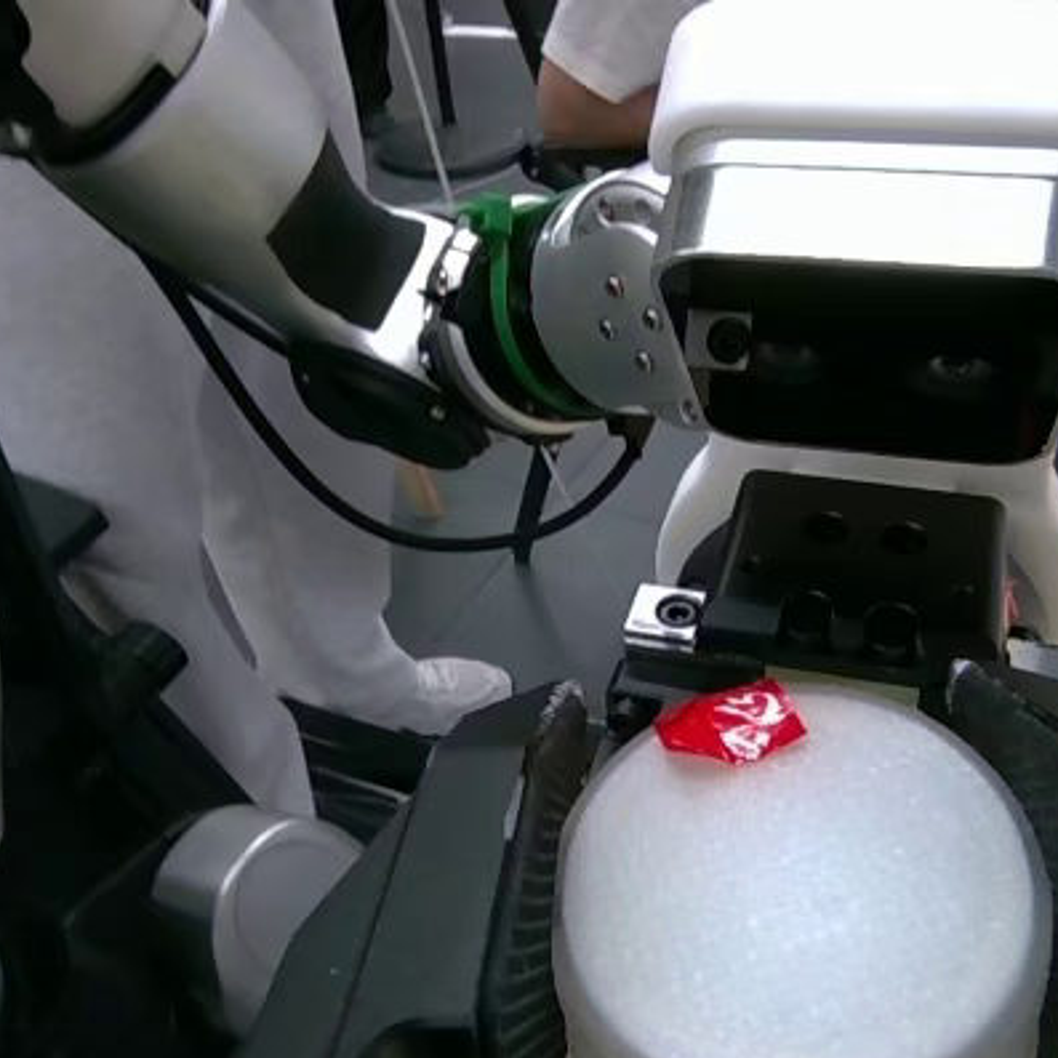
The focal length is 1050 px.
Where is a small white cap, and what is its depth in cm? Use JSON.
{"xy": [806, 934], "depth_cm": 7.1}
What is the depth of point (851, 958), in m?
0.070
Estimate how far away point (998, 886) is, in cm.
7.3
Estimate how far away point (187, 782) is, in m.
0.680
